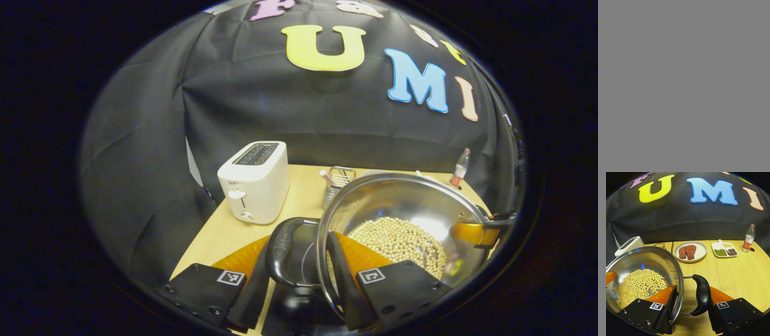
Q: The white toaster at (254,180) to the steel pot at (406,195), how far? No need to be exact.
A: I get 27 cm.
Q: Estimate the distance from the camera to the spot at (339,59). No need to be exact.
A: Depth: 35 cm.
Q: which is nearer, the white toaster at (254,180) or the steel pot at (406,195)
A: That would be the steel pot.
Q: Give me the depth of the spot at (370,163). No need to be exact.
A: It's 56 cm away.
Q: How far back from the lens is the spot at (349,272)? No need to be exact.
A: Roughly 6 cm from the viewpoint.
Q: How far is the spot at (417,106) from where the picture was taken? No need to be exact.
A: Depth: 37 cm.
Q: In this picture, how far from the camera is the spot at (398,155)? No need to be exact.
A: The spot at (398,155) sits about 52 cm away.
